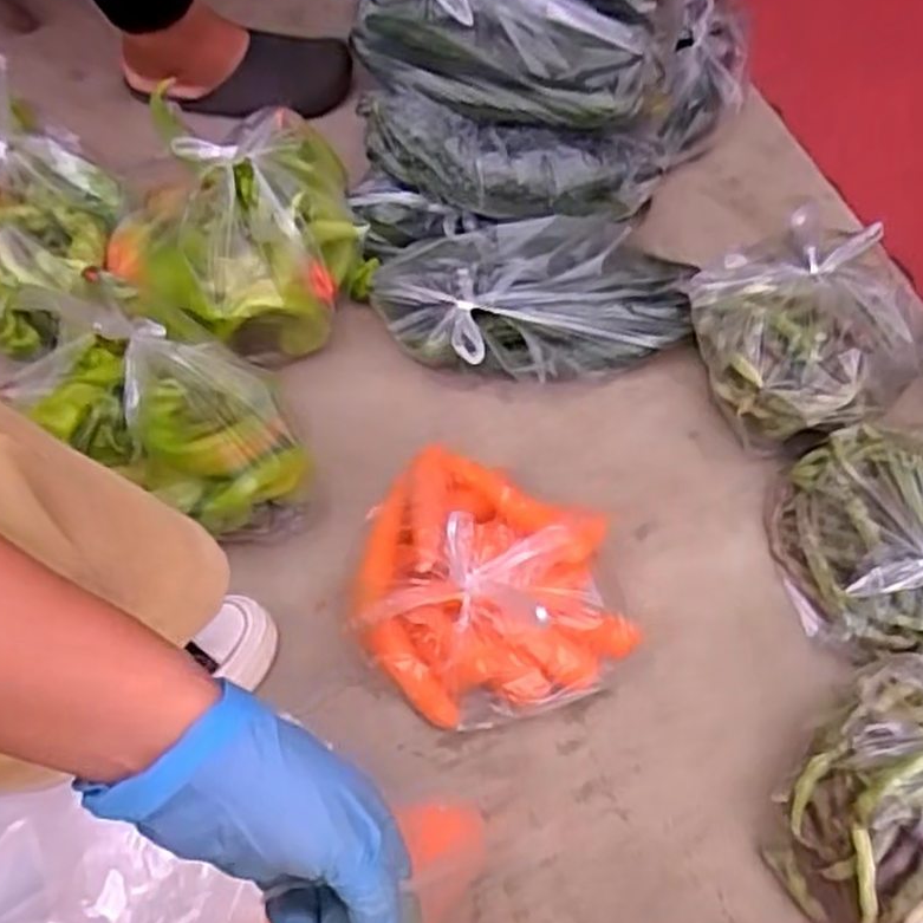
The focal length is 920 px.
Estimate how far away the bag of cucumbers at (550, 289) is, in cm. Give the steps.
Edges: (370, 299), (689, 299)
Real size ~ 35.5 cm
Size in the image = 689 - 370 = 319 px
Distance = focal length * real size / size in the image = 920 * 35.5 / 319 = 102.4 cm
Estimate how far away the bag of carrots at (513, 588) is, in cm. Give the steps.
Edges: (355, 628), (638, 628)
Real size ~ 25.9 cm
Size in the image = 638 - 355 = 283 px
Distance = focal length * real size / size in the image = 920 * 25.9 / 283 = 84.2 cm
